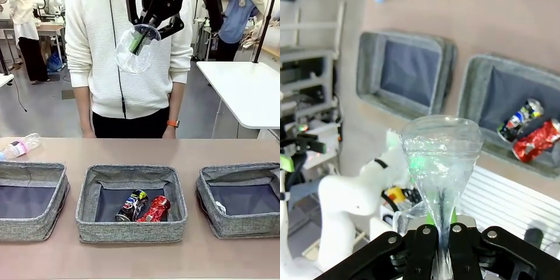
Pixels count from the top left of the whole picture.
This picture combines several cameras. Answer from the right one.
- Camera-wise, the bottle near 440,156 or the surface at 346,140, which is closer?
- the bottle near 440,156
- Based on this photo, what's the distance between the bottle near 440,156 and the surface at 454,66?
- 495 mm
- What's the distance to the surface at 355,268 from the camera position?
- 82 mm
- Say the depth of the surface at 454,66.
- 568 mm
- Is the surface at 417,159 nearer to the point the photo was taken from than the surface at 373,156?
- yes
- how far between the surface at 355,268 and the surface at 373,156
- 2286 mm
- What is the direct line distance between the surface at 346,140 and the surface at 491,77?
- 2252 mm
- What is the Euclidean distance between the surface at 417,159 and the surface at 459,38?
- 502 mm
